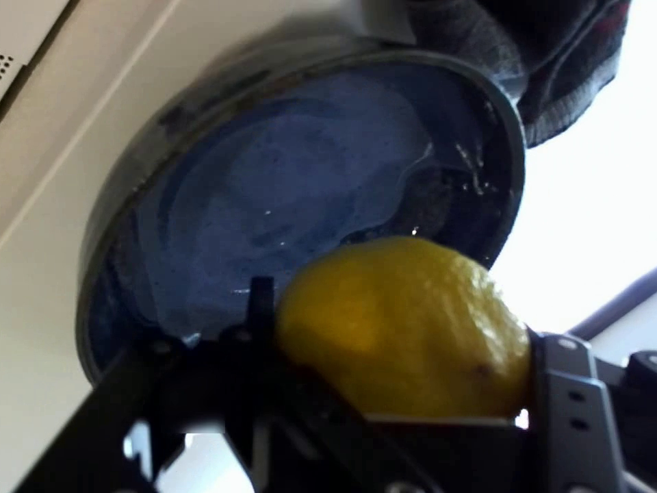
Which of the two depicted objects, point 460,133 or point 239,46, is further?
point 460,133

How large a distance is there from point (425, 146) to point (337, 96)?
49 mm

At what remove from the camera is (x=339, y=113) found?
20.0 cm

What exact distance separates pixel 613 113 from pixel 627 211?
0.142 m

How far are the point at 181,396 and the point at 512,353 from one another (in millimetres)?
80

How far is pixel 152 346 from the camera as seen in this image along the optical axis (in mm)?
109

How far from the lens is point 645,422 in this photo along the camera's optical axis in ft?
0.396

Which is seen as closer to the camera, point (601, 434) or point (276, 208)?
point (601, 434)

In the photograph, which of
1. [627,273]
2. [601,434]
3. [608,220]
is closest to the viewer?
[601,434]

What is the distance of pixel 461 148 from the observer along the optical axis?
0.705 feet

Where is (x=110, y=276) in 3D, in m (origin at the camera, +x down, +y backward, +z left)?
(0.012, -0.191, 0.086)

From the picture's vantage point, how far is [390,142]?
216mm

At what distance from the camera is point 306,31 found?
7.63 inches

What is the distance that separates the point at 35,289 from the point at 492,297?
7.52 inches

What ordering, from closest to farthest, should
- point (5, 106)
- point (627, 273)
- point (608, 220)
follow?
point (5, 106)
point (608, 220)
point (627, 273)

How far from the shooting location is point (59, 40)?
0.989 feet

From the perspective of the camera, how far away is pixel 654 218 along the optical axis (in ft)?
2.035

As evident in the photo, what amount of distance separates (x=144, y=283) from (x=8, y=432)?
0.469 ft

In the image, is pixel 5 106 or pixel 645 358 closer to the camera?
pixel 645 358

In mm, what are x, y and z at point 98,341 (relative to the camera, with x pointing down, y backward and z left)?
(37, -190, 90)

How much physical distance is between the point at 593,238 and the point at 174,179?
0.550 m

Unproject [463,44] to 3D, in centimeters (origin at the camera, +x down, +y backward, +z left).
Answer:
(-7.5, -19.0, -4.9)

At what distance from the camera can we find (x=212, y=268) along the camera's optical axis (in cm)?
23.1
